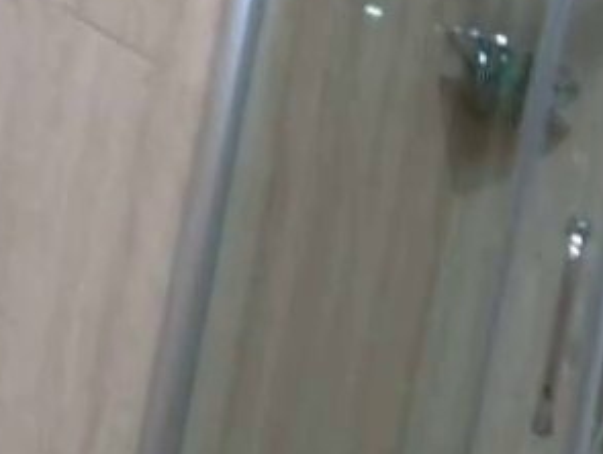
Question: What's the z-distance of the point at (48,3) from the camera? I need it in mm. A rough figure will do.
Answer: It's about 632 millimeters away.

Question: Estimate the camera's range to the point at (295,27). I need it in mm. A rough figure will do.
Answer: 807 millimeters from the camera.

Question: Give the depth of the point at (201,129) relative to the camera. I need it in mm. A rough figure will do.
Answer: Approximately 799 millimeters.

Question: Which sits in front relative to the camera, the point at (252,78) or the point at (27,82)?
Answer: The point at (27,82), it seems.

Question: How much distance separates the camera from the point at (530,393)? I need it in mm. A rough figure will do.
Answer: The point at (530,393) sits about 609 millimeters away.

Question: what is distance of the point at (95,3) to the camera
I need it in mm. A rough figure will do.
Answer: I'd say 672 millimeters.

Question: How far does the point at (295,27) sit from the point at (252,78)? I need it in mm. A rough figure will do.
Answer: About 69 millimeters.

